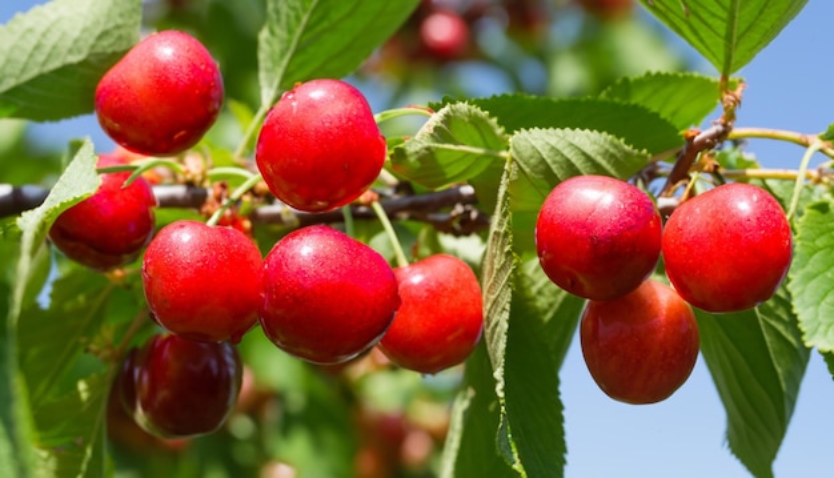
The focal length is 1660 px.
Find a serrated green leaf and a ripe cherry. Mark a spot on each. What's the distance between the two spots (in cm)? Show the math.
Serrated green leaf: at (584, 116), depth ≈ 30.2 cm
Ripe cherry: at (327, 294), depth ≈ 26.9 cm
Offset across the image ≈ 5.5 cm
Depth offset = 30.2 - 26.9 = 3.3 cm
Total distance = √(offset across the image² + depth offset²) = √(5.5² + 3.3²) = 6.4 cm
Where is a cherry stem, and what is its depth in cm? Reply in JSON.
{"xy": [802, 175], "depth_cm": 29.7}
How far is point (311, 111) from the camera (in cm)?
27.4
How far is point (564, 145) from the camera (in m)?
0.282
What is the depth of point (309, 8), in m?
0.337
